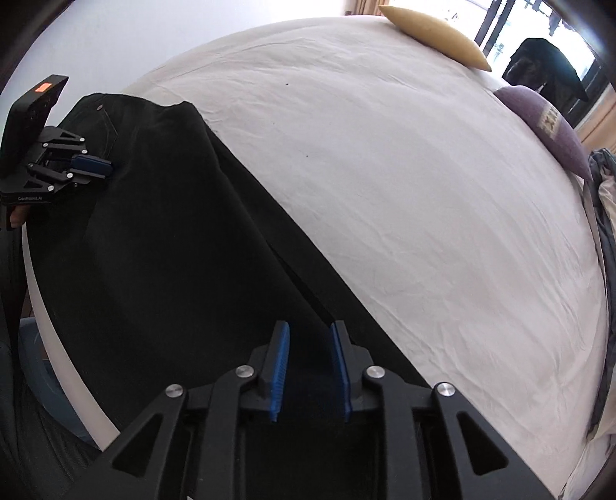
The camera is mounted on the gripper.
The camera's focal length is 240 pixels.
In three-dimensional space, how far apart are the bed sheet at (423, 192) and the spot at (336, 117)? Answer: 12.6 centimetres
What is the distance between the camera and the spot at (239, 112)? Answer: 21.1 centimetres
